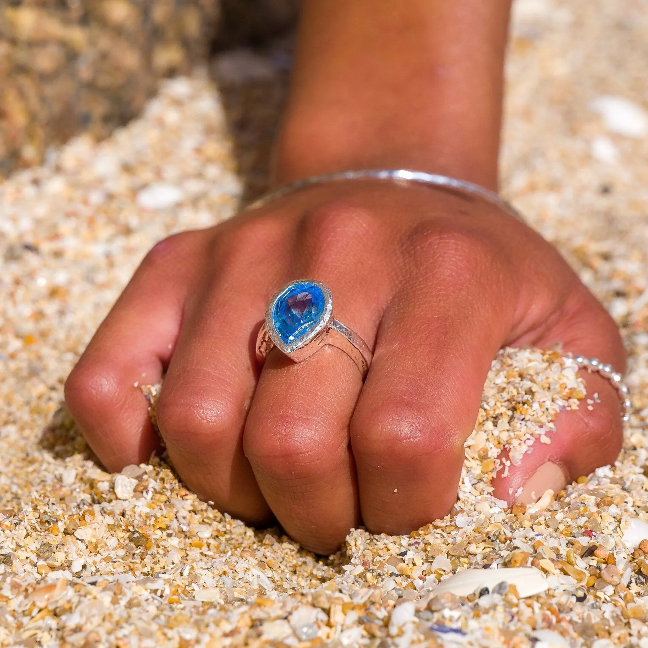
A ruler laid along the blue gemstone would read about 1.1 cm.
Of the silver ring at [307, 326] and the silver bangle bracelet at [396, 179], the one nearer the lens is the silver ring.
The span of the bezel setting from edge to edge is 1.2 cm.
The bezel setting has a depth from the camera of 21.5 cm.
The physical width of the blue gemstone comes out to 0.8 cm.
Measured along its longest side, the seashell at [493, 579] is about 1.9 cm.
